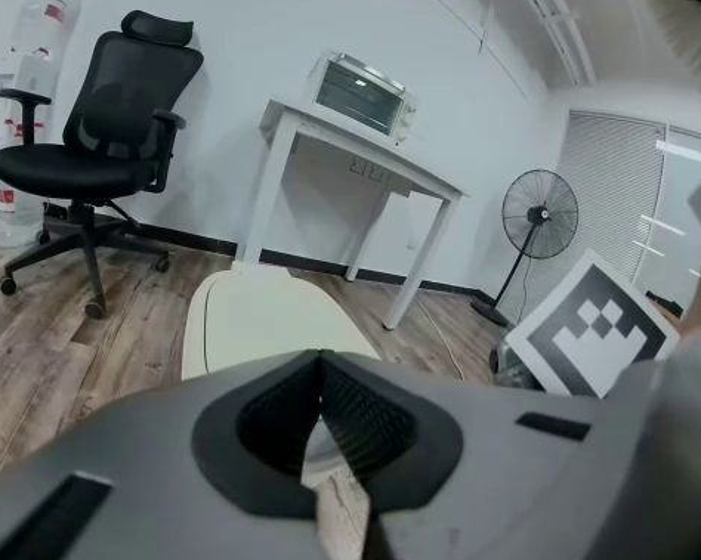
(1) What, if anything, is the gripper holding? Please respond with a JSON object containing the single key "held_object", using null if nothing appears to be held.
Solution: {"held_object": null}
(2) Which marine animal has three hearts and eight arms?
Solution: The octopus
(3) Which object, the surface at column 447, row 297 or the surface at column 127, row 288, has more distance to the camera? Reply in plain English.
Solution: Comparing the surface at column 127, row 288 and the surface at column 447, row 297, the more distant object is the surface at column 447, row 297.
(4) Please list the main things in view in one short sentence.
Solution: The view includes an office chair, a white table with a toaster oven on it, a standing fan, a black-and-white patterned marker board, a cream-coloured rounded object, large bottles, window blinds and a wood-look floor.
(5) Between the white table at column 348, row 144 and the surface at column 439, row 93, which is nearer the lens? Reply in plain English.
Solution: The surface at column 439, row 93 and the white table at column 348, row 144 differ in depth, and the closer of them is the white table at column 348, row 144.
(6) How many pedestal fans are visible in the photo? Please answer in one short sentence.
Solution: There is one pedestal fan visible.
